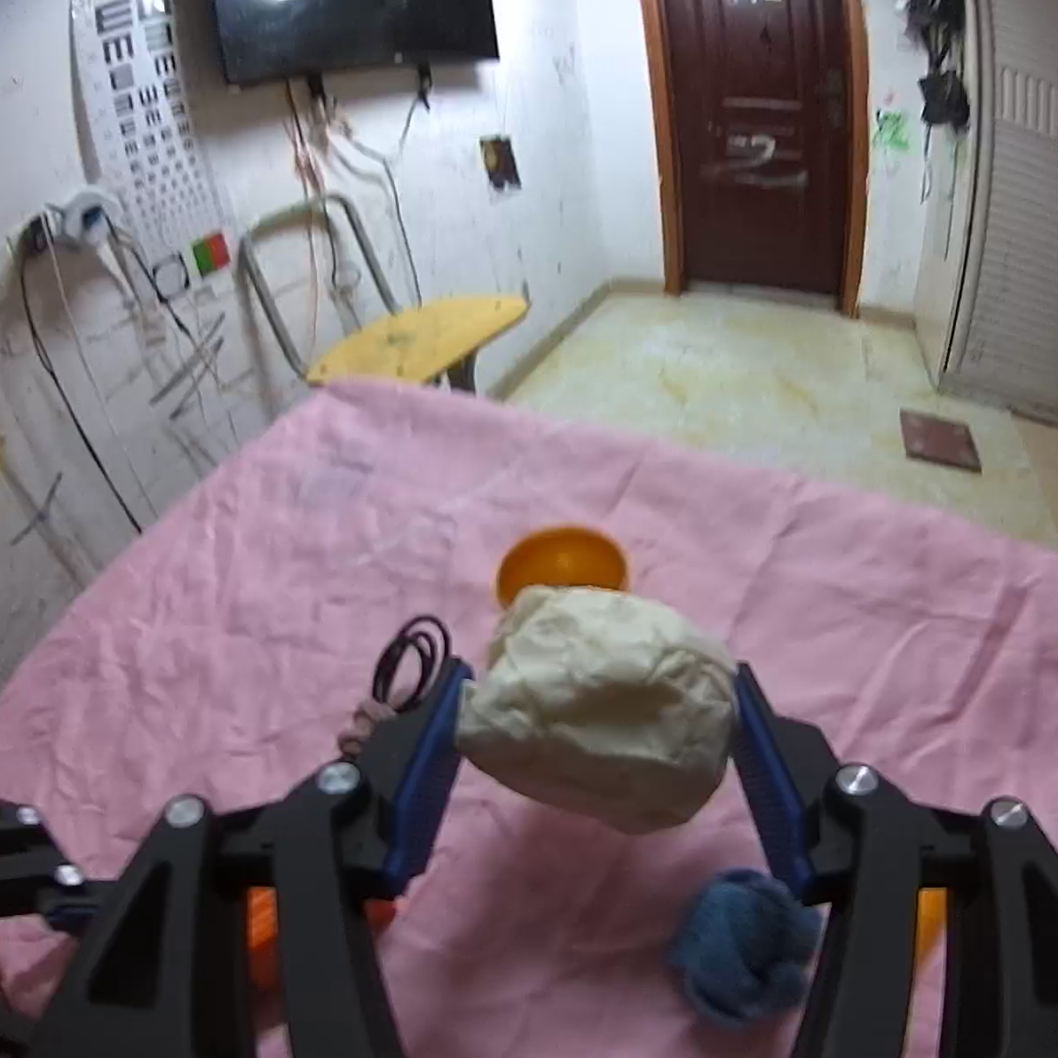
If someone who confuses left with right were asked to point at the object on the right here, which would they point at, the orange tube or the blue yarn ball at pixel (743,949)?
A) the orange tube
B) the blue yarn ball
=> B
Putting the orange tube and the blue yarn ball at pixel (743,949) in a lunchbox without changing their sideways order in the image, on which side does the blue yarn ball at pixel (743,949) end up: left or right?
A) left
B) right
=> A
